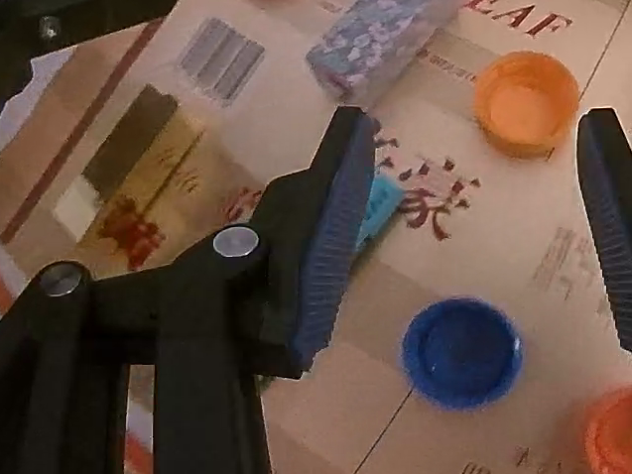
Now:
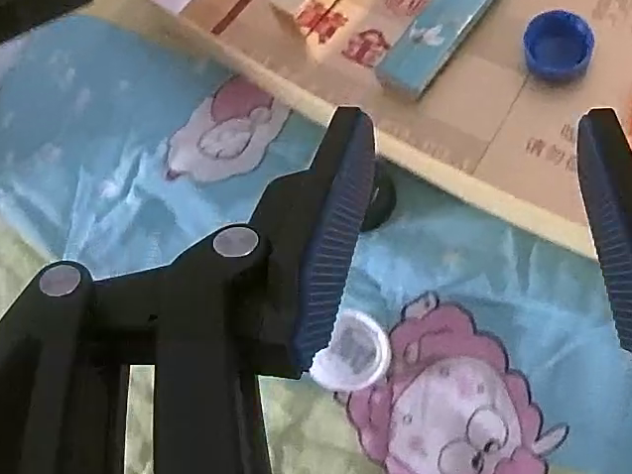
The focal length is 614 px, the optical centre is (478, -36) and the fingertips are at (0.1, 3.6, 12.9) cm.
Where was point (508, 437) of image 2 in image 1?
out of view
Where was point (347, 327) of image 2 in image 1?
out of view
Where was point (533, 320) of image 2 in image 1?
out of view
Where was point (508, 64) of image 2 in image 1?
[385, 360]
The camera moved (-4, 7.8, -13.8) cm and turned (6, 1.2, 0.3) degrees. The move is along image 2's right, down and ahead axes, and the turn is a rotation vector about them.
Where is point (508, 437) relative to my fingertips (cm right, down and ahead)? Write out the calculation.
In image 1: out of view, so can't triangulate
Depth ≈ 16.2 cm
Right of the camera ≈ 1.0 cm
Down from the camera ≈ 16.0 cm
From the fingertips = (right, down, depth) - fingertips = (1.0, 16.0, 16.2) - (0.1, 3.6, 12.9) = (0.9, 12.4, 3.3) cm
Between the fingers? no
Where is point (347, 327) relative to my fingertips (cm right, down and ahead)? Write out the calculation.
In image 1: out of view, so can't triangulate
Depth ≈ 18.9 cm
Right of the camera ≈ -4.7 cm
Down from the camera ≈ 13.0 cm
From the fingertips = (right, down, depth) - fingertips = (-4.7, 13.0, 18.9) - (0.1, 3.6, 12.9) = (-4.8, 9.4, 6.0) cm
Between the fingers? no
